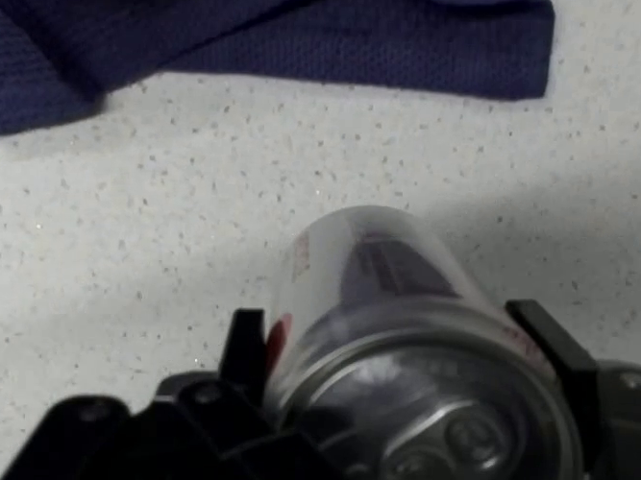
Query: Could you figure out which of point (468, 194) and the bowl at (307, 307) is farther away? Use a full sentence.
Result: I can't answer that: there isn't a bowl in the photo.
Query: Where in the image can you see the can?
Result: (379, 265)
Query: depth from camera for point (630, 313)
Tell me briefly.
Result: About 33.6 centimeters.
Query: How far is point (165, 28) from me, looking through this camera? Tell me briefly.
Result: Depth: 26.1 centimeters.
